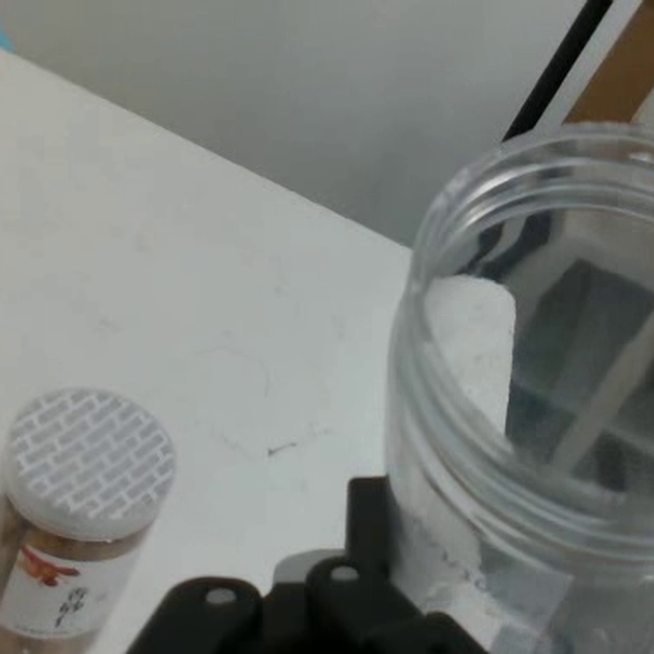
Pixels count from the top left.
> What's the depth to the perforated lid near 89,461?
0.395 m
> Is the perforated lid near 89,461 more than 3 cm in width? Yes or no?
yes
